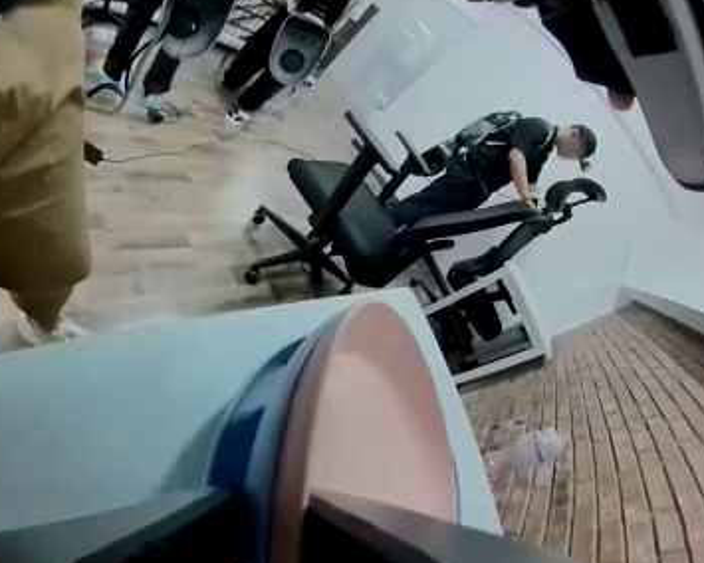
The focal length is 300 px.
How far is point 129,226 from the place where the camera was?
102.1 centimetres

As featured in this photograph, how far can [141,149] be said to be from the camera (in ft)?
4.236

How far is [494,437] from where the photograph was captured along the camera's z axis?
4.088ft

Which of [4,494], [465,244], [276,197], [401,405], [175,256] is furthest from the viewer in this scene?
[465,244]

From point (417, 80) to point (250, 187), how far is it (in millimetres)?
2768

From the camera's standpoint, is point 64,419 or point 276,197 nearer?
point 64,419

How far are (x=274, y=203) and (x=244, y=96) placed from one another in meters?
1.288

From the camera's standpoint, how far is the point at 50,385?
0.310ft

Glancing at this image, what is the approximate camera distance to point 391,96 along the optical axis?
139.03 inches

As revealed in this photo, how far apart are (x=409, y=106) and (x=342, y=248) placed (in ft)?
9.932

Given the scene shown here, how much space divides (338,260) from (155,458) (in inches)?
65.74

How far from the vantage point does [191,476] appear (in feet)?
0.413

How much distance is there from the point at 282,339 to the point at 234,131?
2.230 m

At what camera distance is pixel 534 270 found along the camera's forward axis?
271.9 cm

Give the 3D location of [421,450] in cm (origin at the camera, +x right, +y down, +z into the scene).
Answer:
(5.7, 12.2, 20.7)

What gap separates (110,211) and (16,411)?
1.275 metres

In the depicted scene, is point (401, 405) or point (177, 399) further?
point (401, 405)

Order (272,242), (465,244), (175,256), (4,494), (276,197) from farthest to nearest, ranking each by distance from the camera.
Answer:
(465,244) → (276,197) → (272,242) → (175,256) → (4,494)

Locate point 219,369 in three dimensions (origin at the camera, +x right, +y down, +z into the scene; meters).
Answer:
(-0.084, 0.056, 0.174)

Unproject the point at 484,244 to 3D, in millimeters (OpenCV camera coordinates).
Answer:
(1270, -368, 2970)

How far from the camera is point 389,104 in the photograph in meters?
3.548

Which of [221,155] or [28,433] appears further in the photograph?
[221,155]

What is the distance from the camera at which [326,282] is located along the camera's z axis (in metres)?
1.702
